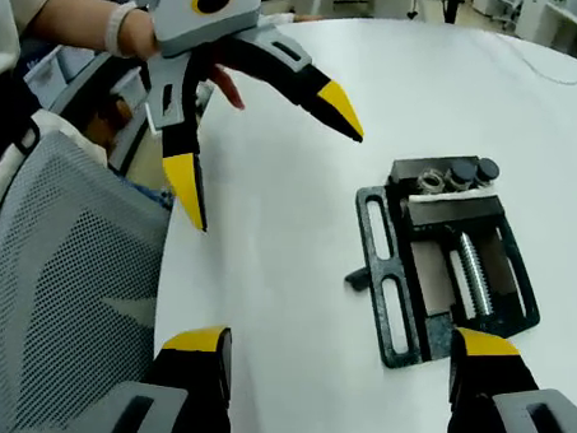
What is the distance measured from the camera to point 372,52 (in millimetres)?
383

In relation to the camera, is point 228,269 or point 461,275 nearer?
point 461,275

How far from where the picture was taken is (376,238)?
21.1 centimetres

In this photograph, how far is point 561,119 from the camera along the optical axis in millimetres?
248

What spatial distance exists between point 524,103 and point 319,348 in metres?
0.448

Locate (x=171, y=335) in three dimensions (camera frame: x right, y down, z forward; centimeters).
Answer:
(-10.2, 9.9, 19.8)

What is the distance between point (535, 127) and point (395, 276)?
1.049 ft

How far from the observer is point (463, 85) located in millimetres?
307

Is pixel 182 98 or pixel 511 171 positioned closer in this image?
pixel 182 98

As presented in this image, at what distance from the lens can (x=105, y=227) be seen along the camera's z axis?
21.9 cm

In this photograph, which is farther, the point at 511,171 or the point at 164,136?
the point at 511,171

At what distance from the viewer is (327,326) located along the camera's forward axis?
0.601 ft

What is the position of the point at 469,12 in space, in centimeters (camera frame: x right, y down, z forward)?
(259.9, -315.8, 252.5)

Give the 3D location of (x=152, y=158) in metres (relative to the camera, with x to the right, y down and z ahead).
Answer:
(-0.853, -0.338, 1.492)

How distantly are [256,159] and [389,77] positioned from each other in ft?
0.765

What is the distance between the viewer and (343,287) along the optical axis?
19.6 centimetres

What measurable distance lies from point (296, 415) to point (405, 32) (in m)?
0.639

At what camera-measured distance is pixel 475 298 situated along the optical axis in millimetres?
138

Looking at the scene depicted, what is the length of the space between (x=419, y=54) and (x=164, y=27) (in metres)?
0.423

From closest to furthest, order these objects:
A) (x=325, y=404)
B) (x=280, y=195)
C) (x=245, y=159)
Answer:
(x=325, y=404)
(x=280, y=195)
(x=245, y=159)

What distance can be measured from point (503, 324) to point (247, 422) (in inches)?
7.31

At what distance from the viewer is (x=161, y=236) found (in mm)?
266

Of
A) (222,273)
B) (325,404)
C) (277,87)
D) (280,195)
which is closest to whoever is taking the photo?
(325,404)
